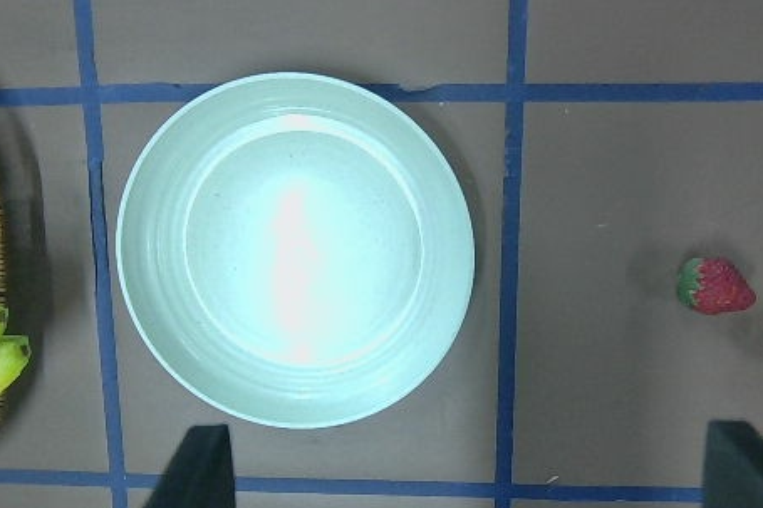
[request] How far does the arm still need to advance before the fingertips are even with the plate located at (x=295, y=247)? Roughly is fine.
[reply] Around 28 cm.
